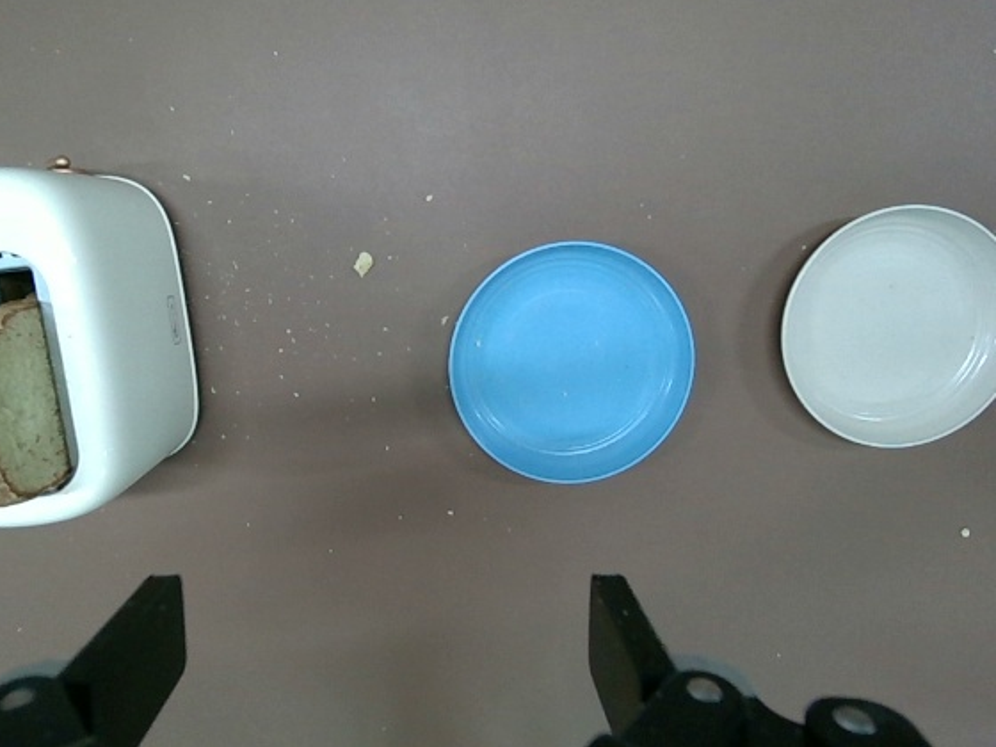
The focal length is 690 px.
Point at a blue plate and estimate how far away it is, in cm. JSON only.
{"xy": [570, 363], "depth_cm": 57.1}
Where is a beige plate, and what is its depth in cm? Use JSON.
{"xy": [893, 326], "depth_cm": 56.7}
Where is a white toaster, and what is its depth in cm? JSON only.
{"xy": [107, 305], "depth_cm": 43.1}
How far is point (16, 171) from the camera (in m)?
0.41
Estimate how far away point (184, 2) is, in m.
0.53
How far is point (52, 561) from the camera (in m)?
0.60
